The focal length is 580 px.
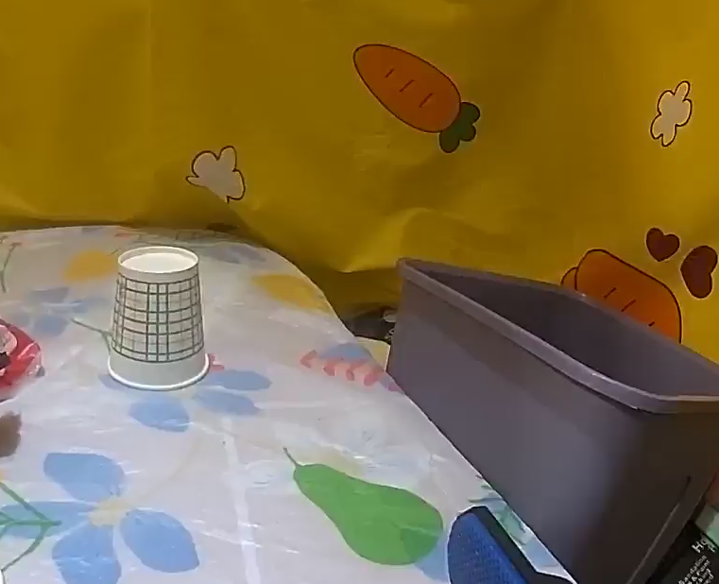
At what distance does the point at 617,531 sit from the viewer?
29.6 centimetres

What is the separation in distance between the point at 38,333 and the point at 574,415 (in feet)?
1.197

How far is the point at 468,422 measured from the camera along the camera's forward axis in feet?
1.128

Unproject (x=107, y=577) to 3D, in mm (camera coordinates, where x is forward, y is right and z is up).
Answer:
(201, -99, -117)

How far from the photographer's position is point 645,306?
576 mm

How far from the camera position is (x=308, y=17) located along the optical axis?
594 millimetres

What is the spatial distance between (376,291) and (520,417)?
0.416 m

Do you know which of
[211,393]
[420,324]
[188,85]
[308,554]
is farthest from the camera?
[188,85]

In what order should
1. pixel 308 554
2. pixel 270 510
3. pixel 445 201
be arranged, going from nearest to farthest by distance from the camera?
pixel 308 554, pixel 270 510, pixel 445 201

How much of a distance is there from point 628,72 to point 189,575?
626mm

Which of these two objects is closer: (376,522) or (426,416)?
(376,522)

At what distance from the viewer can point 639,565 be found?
1.184 ft

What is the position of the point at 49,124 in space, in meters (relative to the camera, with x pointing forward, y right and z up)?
(0.495, -0.290, 0.173)

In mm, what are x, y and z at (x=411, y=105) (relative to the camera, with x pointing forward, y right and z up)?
(651, 67, 213)

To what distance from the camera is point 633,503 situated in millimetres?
291

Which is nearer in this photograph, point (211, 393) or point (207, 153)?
point (211, 393)

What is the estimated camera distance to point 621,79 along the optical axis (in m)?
0.574

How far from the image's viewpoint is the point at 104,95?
1.588 feet

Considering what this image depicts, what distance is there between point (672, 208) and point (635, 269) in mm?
78

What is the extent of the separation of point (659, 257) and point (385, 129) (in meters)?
0.330

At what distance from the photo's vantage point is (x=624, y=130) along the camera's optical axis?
0.574 meters

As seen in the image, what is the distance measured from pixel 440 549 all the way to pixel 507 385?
0.099 meters

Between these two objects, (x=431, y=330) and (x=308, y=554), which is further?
(x=431, y=330)
